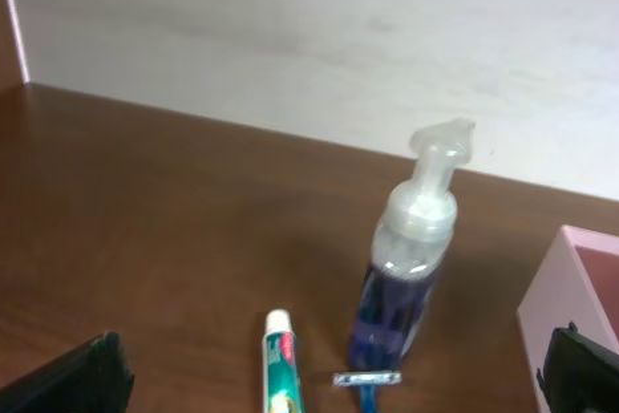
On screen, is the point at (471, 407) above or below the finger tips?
Below
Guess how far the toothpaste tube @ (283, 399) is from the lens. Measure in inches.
Roughly 10.0 inches
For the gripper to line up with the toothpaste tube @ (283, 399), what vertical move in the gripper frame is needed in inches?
Down: 5.7 inches
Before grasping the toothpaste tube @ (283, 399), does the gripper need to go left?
Yes
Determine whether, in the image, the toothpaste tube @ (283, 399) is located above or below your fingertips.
Below
